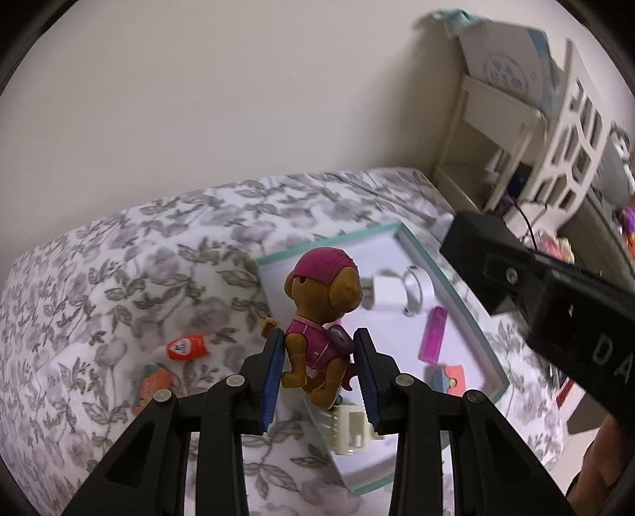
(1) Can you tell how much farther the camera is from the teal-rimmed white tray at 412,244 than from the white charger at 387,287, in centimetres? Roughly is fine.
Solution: 6 centimetres
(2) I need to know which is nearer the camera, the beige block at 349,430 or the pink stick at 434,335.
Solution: the beige block
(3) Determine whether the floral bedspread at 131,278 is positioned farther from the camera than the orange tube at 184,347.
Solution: yes
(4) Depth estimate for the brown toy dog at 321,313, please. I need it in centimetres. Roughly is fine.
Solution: 12 centimetres
